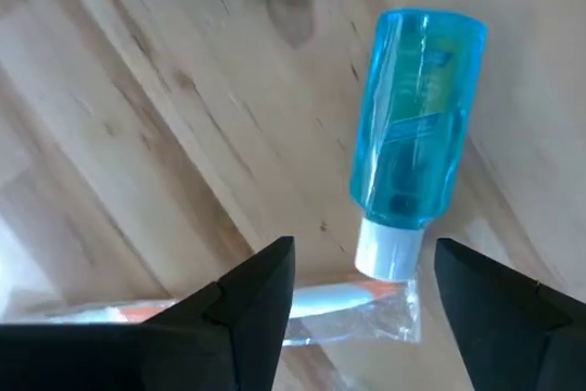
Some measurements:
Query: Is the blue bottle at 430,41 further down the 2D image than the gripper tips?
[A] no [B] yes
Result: [A] no
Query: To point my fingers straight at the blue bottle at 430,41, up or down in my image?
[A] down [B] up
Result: [B] up
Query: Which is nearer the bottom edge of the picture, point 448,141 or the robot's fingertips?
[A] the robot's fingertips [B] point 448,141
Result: [A] the robot's fingertips
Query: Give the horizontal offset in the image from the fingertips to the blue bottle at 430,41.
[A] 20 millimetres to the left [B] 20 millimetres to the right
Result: [B] 20 millimetres to the right
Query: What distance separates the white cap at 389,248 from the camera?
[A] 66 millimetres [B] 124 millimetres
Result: [B] 124 millimetres
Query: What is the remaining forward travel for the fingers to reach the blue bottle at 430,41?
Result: 26 millimetres.
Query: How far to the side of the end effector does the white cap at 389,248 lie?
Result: 9 millimetres to the right.
